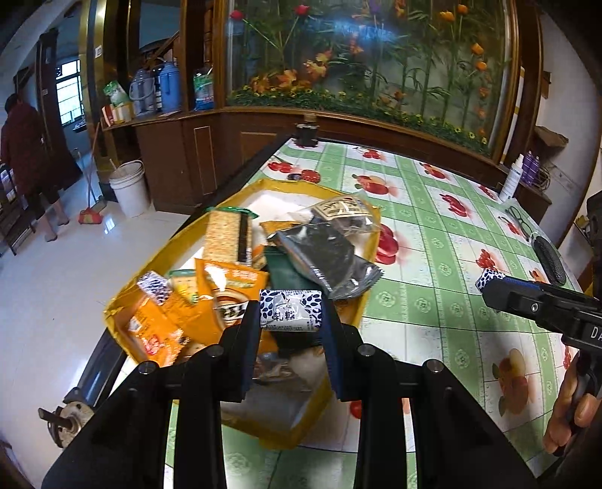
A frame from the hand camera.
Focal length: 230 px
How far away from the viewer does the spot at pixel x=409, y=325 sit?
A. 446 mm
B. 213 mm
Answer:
B
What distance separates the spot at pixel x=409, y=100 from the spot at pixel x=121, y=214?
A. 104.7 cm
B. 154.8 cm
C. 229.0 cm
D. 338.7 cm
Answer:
C
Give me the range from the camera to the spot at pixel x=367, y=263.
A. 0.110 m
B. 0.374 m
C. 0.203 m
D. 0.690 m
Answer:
C
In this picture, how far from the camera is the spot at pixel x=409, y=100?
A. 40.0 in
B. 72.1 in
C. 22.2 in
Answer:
A
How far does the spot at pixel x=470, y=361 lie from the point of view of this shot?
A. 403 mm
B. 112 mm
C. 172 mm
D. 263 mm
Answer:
C
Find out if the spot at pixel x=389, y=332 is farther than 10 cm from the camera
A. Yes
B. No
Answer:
A
